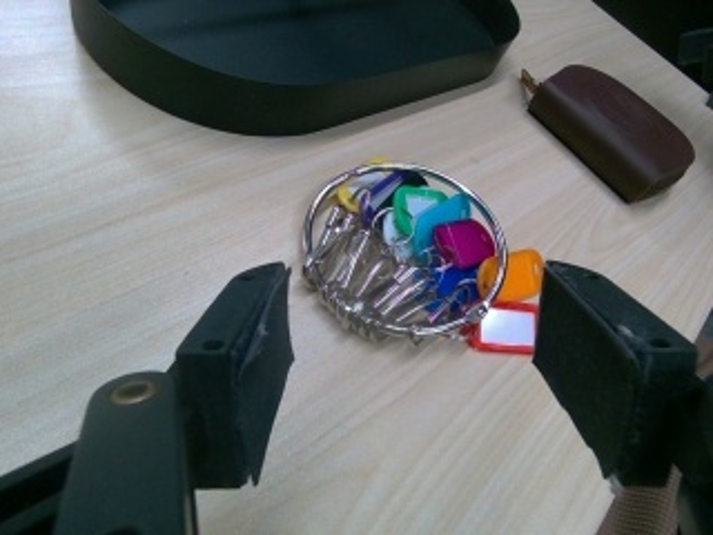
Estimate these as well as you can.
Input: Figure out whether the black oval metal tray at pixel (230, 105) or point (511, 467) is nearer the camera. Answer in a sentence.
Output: Point (511, 467) is the nearer one.
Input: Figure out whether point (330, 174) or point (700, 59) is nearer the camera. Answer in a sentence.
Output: Point (330, 174) is the nearer one.
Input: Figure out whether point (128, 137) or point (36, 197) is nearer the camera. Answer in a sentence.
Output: Point (36, 197) is the nearer one.
